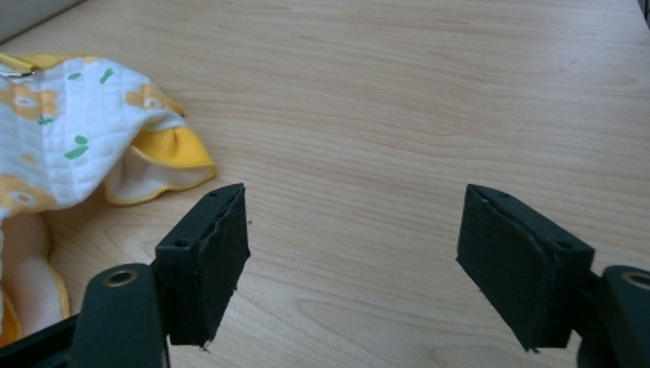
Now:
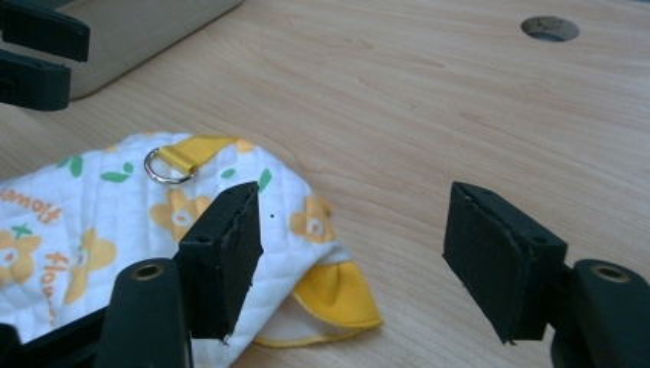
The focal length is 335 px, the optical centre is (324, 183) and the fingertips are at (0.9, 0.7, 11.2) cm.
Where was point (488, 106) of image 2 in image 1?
[321, 29]
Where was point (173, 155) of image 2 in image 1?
[13, 58]
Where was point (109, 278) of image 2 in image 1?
out of view
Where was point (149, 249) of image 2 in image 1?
out of view
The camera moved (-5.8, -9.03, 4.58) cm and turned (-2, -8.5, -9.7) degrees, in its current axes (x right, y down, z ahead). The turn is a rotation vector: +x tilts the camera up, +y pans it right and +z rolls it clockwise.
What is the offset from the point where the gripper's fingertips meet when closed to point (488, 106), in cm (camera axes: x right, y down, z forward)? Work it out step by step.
Same point in image 1: (321, 29)
Lens distortion: small
Without the rotation = (321, 29) rotated by (2, 8.5, 9.7) degrees = (399, 18)
Shift in x = 399 - 488 = -89 px
Pixels from centre = 399 - 324 = 75 px
Depth = (focal length · move right - pixels from centre · move ahead) / shift = (335 · (-5.8) - 75 · 4.58) / (-89) = (-1943 - 343.5) / (-89) = -2286.5 / (-89) = 25.7 cm
Right of the camera = (x - centre x) · depth / focal length = (488 - 324) · 25.7 / 335 = 12.6 cm
Down from the camera = (y - centre y) · depth / focal length = (106 - 183) · 25.7 / 335 = -5.9 cm
From the fingertips = (right, down, depth) - fingertips = (12.6, -5.9, 25.7) - (0.9, 0.7, 11.2) = (11.7, -6.6, 14.5) cm
Between the fingers? no
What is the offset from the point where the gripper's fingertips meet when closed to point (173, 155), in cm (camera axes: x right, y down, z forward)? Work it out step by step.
Same point in image 1: (13, 58)
Lens distortion: small
Without the rotation = (13, 58) rotated by (2, 8.5, 9.7) degrees = (114, 17)
Shift in y = 17 - 155 = -138 px
Pixels from centre = 17 - 183 = -166 px
Depth = (focal length · move down - pixels from centre · move ahead) / shift = (335 · (-9.03) - (-166) · 4.58) / (-138) = (-3025.05 - (-760.28)) / (-138) = -2264.77 / (-138) = 16.4 cm
Right of the camera = (x - centre x) · depth / focal length = (173 - 324) · 16.4 / 335 = -7.4 cm
Down from the camera = (y - centre y) · depth / focal length = (155 - 183) · 16.4 / 335 = -1.4 cm
From the fingertips = (right, down, depth) - fingertips = (-7.4, -1.4, 16.4) - (0.9, 0.7, 11.2) = (-8.3, -2.1, 5.2) cm
Between the fingers? no
